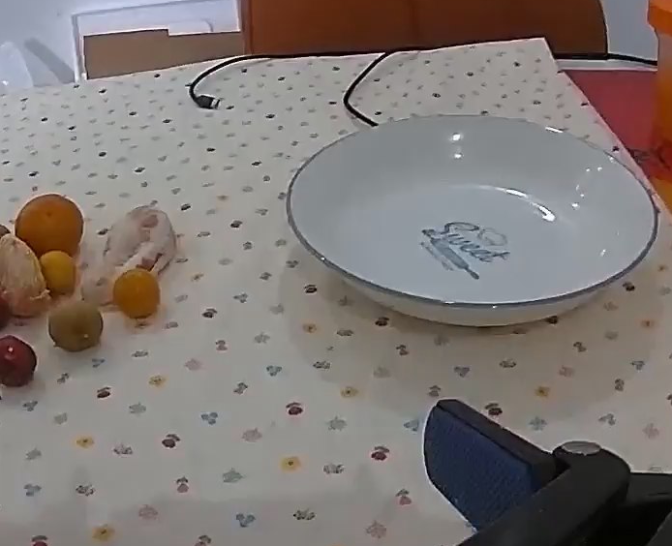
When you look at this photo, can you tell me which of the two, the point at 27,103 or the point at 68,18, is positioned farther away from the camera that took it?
point at 68,18
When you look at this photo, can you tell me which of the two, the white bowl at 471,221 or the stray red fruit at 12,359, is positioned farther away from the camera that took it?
white bowl
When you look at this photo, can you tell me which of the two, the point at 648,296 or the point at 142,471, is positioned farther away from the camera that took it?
point at 648,296
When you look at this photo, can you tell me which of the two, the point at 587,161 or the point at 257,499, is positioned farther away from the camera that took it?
point at 587,161
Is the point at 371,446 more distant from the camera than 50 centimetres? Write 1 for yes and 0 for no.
0
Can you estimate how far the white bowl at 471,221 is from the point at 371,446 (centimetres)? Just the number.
18.2
